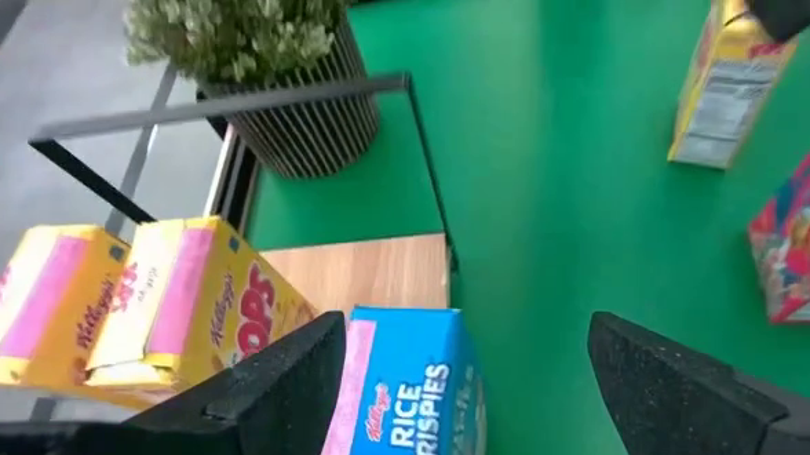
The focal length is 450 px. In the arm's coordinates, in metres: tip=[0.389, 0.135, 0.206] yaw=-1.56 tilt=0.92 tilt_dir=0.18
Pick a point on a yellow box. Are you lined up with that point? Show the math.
Yellow box: at (737, 64)
Where the gripper would land, going straight down: (516, 450)
Error right in the image ≈ 0.159 m
Error up in the image ≈ 0.196 m
Image right, in the arm's axes = (cos(yaw), sin(yaw)) = (cos(-1.56), sin(-1.56)) = (0.011, -1.000)
Image up, in the arm's axes = (-sin(yaw), cos(yaw)) = (1.000, 0.011)
Move = error right × image right + error up × image up = 0.159 × (0.011, -1.000) + 0.196 × (1.000, 0.011) = (0.198, -0.157) m
Goal = tip + move = (0.389, 0.135) + (0.198, -0.157) = (0.587, -0.022) m
Length of the move = √(0.198² + (-0.157)²) = 0.253 m
Lined up (within 0.02 m)? 0.253 ≥ 0.02, so no
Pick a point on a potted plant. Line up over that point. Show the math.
Potted plant: at (248, 46)
Where the gripper would land, going straight down: (516, 450)
Error right in the image ≈ -0.141 m
Error up in the image ≈ 0.227 m
Image right, in the arm's axes = (cos(yaw), sin(yaw)) = (cos(-1.56), sin(-1.56)) = (0.011, -1.000)
Image up, in the arm's axes = (-sin(yaw), cos(yaw)) = (1.000, 0.011)
Move = error right × image right + error up × image up = -0.141 × (0.011, -1.000) + 0.227 × (1.000, 0.011) = (0.225, 0.143) m
Goal = tip + move = (0.389, 0.135) + (0.225, 0.143) = (0.614, 0.278) m
Length of the move = √(0.225² + 0.143²) = 0.267 m
Already lined up (within 0.02 m)? 0.267 ≥ 0.02, so no
